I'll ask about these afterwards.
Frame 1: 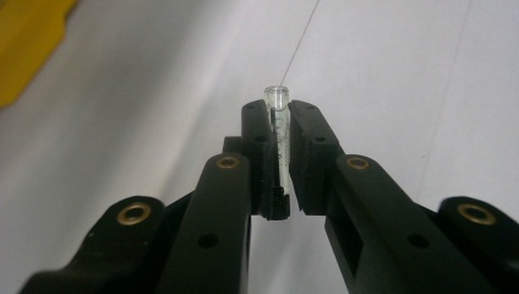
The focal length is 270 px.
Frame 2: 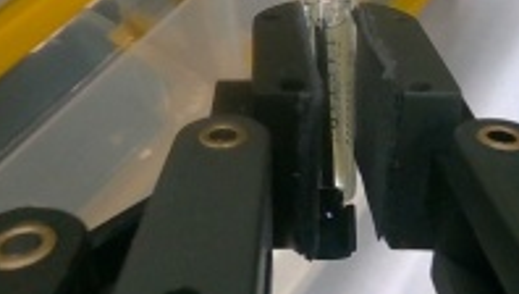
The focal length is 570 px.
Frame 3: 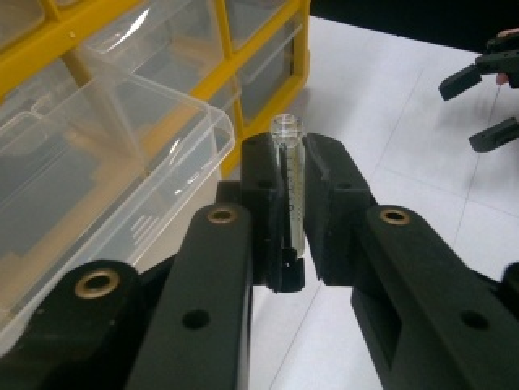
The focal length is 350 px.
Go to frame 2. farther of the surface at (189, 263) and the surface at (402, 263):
surface at (402, 263)
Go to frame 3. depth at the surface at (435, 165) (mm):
372
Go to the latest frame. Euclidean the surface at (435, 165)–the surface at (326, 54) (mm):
229
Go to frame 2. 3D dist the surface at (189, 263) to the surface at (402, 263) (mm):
283
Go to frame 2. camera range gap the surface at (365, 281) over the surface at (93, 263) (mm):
251
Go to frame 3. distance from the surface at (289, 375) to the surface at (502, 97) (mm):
407
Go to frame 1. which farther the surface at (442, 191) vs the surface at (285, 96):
surface at (442, 191)
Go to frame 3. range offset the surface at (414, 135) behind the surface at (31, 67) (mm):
240
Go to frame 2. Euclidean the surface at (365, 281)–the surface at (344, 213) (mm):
241
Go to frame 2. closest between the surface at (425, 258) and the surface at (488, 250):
surface at (488, 250)
